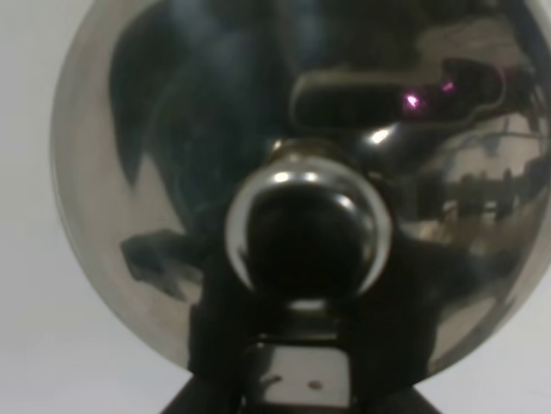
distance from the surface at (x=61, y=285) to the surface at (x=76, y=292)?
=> Just about 0.4 inches.
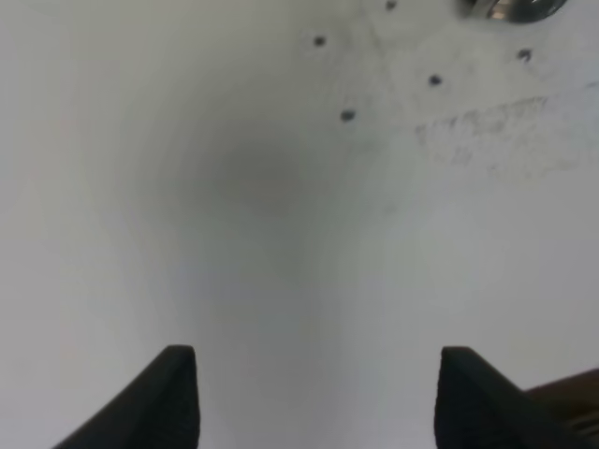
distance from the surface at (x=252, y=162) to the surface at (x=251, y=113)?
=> Just about 1.5 inches.
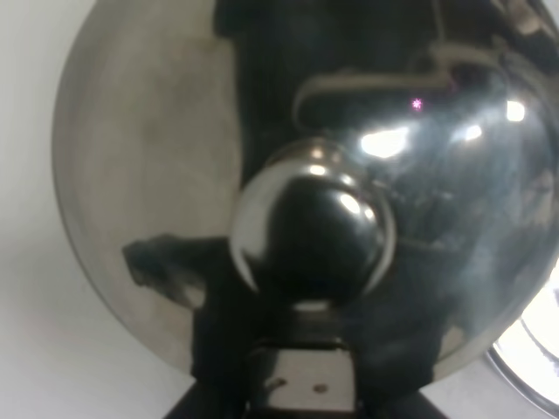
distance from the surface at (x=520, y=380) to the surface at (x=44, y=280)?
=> Just about 6.8 inches.
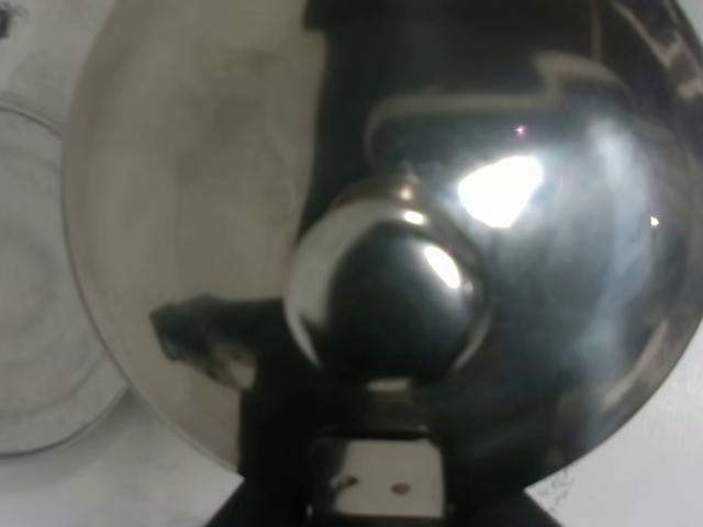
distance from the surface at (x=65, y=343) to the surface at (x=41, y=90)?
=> Just about 2.6 inches.
